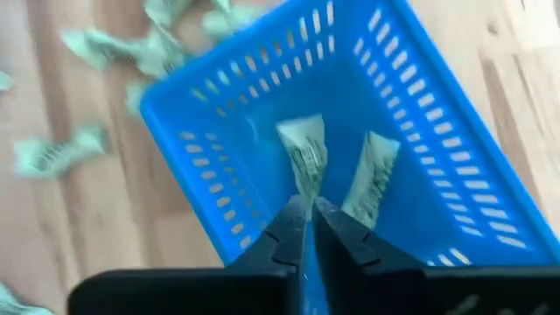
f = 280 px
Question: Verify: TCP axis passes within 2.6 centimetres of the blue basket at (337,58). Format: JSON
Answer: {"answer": false}

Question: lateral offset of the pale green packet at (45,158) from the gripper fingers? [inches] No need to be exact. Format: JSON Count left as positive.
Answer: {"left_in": 6}

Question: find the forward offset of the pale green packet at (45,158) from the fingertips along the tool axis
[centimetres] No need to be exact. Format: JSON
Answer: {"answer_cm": 6}

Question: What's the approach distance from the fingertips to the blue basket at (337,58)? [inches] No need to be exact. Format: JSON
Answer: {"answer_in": 3}

